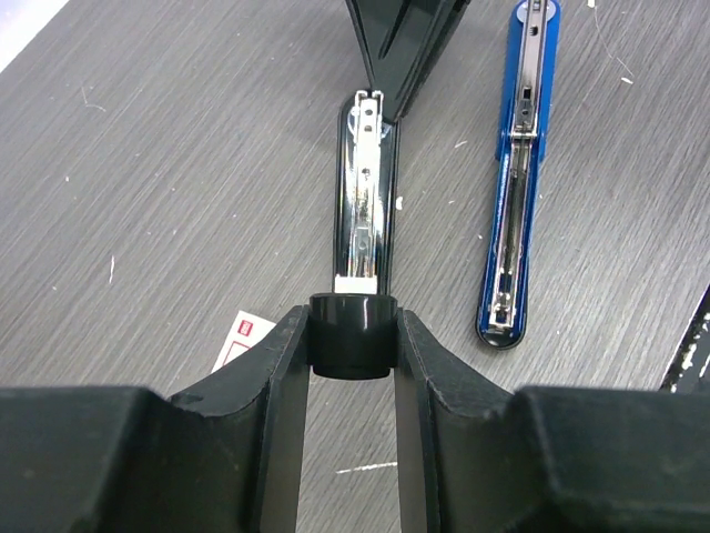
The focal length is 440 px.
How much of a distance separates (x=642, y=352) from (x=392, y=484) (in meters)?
0.162

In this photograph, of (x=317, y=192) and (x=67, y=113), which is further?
(x=67, y=113)

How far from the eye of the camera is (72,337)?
0.342 meters

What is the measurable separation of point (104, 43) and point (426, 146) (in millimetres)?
392

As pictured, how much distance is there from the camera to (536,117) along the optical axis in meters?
0.282

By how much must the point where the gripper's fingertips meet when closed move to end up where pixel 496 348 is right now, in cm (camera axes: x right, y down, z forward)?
(8.1, 2.7, 9.3)

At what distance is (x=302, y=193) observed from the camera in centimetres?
33.9

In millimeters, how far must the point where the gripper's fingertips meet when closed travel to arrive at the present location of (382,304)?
19

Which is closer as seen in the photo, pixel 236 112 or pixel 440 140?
pixel 440 140

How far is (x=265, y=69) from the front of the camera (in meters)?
0.399

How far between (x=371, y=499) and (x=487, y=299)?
0.134 metres

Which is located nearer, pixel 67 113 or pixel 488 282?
pixel 488 282

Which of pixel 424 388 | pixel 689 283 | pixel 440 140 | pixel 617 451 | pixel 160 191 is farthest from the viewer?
pixel 160 191

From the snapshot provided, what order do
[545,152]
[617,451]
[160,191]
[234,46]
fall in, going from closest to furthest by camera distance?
[617,451], [545,152], [160,191], [234,46]

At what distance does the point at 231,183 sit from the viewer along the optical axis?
360 millimetres

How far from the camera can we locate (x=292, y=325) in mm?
124

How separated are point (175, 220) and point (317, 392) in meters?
0.190

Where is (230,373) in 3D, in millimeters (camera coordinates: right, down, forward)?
(-26, 22, 89)

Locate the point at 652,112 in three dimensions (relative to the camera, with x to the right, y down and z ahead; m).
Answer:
(0.204, -0.107, 0.295)

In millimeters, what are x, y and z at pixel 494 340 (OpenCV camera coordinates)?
(77, 40, 241)

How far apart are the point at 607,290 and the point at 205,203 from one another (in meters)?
0.300

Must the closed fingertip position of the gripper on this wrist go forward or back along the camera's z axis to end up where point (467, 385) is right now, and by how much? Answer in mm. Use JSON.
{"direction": "back", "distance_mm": 67}

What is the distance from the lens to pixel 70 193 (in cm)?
40.1

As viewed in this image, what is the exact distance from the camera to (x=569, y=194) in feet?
0.944

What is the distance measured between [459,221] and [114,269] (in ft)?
0.914

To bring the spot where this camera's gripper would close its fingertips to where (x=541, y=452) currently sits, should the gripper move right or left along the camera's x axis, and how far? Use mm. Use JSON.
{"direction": "right", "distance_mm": 20}

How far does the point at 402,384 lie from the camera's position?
0.121m
